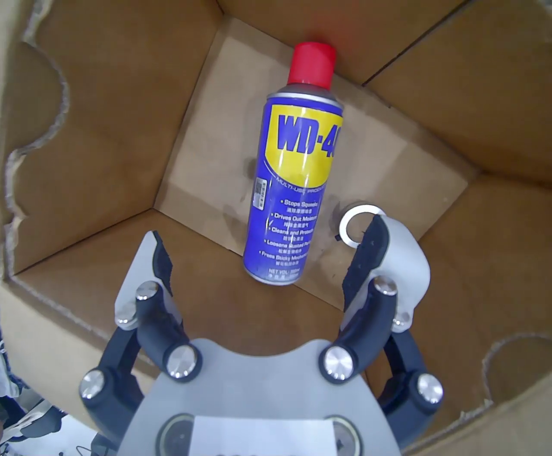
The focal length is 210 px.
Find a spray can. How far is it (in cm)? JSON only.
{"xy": [302, 116], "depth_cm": 13.8}
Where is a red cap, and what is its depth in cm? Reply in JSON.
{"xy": [313, 61], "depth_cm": 14.5}
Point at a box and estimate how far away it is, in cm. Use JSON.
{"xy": [131, 118], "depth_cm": 14.7}
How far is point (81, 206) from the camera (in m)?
0.15
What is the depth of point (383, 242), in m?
0.09
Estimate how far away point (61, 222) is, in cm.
13.8
